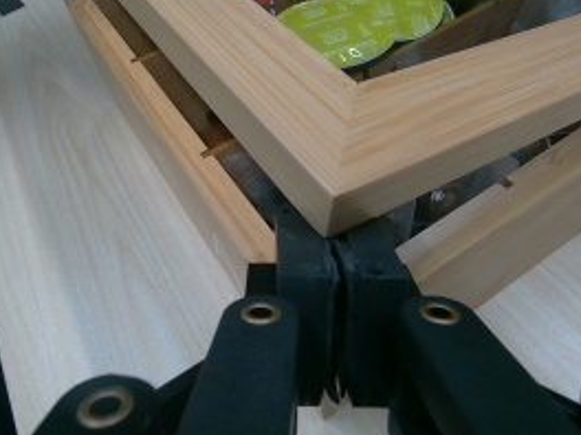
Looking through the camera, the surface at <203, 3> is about 13.6 cm away.
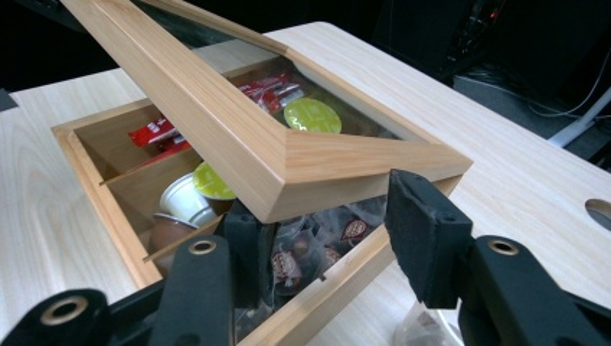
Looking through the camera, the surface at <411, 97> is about 46.7 cm away.
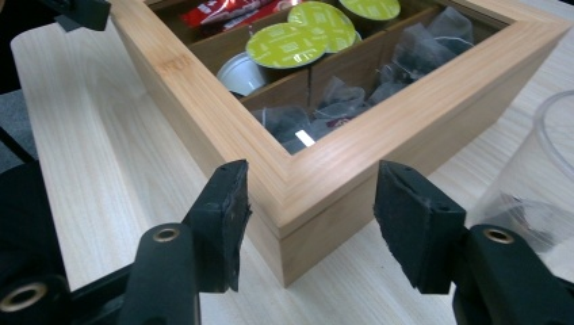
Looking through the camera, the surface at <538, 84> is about 28.3 cm away.
